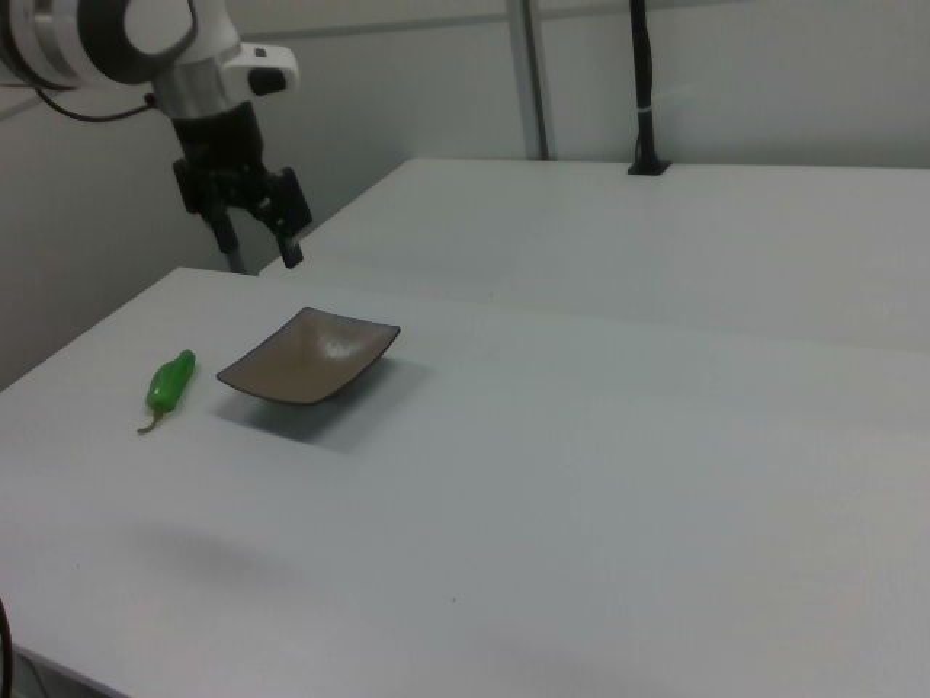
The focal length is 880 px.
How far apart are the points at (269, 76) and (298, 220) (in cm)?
13.7
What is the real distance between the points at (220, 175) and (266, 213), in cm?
5.9
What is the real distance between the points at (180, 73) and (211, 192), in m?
0.137
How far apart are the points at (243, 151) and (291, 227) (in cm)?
8.2
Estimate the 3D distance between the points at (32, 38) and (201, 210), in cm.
26.8
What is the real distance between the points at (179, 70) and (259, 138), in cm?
10.3
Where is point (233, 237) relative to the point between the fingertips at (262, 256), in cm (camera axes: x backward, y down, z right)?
-1.9, -2.2, -3.5
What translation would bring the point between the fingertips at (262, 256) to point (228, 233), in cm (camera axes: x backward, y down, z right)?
-1.2, -2.6, -3.8
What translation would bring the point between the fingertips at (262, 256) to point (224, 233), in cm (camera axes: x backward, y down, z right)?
-0.7, -2.5, -4.2
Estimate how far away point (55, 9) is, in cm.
65.8
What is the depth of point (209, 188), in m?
0.869
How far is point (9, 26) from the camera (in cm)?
68.1
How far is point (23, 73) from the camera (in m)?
0.710
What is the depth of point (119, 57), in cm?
67.2
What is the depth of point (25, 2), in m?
0.671
